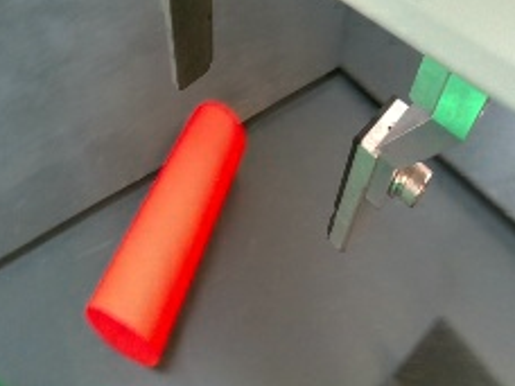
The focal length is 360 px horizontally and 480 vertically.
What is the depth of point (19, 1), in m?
0.262
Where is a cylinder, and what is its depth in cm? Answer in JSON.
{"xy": [136, 305], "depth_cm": 20.3}
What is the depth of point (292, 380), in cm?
22.5
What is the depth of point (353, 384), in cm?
22.3
